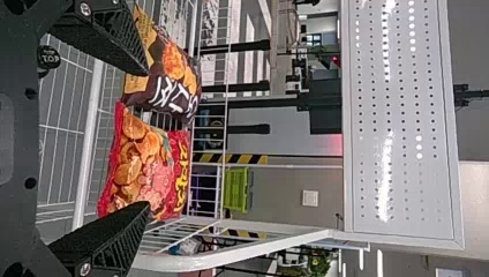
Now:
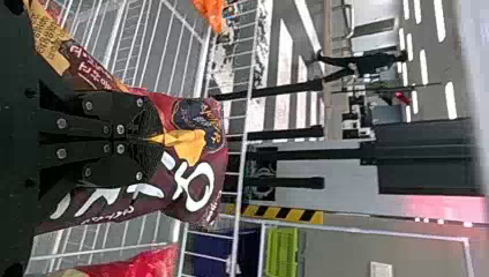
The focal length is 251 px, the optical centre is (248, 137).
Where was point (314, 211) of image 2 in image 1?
[260, 156]
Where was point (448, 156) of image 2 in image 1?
hidden
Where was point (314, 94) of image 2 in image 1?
[260, 54]
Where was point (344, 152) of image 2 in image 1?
[284, 102]
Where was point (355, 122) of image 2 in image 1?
[297, 84]
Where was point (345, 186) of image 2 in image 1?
[285, 133]
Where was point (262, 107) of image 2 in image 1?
[212, 65]
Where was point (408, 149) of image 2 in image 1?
[331, 98]
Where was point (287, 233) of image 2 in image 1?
[239, 172]
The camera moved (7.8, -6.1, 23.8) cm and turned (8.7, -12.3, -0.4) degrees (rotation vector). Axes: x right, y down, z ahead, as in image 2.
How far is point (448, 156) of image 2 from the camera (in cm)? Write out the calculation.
In image 1: hidden, so can't triangulate
Depth by eye ≈ 101.1 cm
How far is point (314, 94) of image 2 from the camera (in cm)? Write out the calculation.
In image 1: (260, 54)
Lens distortion: small
With the camera's turn undone = (260, 54) rotated by (-8.7, 12.3, 0.4) degrees = (314, 93)
Disparity in y = 93 − 94 = -1 px, too small to triangulate
Depth by eye ≈ 534.3 cm
